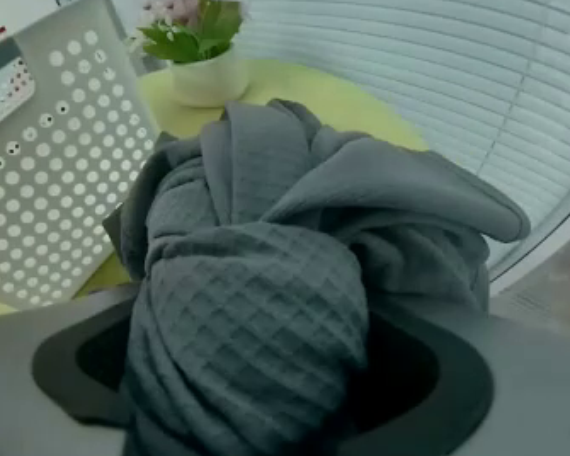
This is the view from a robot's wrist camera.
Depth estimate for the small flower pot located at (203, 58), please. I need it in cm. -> That's 30.5 cm.
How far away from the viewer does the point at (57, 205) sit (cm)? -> It's about 16.4 cm away.
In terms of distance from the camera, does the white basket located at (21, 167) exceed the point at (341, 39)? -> no
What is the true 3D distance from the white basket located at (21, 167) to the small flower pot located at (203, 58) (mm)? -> They're about 286 mm apart.
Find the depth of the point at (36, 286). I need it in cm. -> Approximately 17.6 cm.
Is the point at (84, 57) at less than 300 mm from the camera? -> yes
